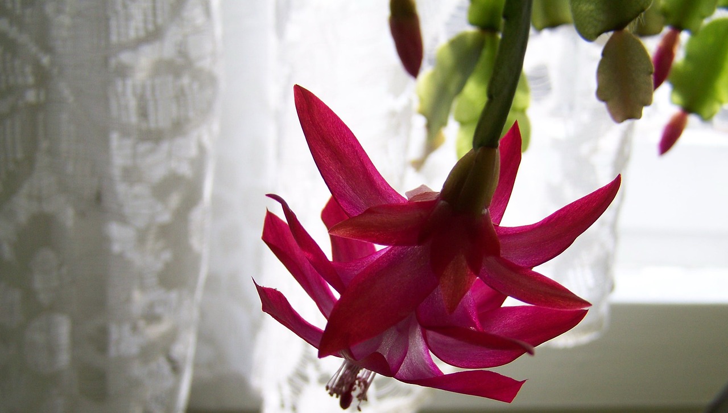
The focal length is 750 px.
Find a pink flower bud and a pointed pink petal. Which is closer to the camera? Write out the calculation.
Pink flower bud: at (665, 56), depth ≈ 18.7 cm
Pointed pink petal: at (507, 327), depth ≈ 12.0 cm
Comparison: 12.0 < 18.7
Closer: pointed pink petal
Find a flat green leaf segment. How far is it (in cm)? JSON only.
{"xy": [446, 82], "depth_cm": 19.6}
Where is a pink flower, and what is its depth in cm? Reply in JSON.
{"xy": [422, 267], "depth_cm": 11.3}
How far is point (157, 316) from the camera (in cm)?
25.3
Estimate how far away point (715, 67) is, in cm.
21.1
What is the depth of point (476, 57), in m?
0.192
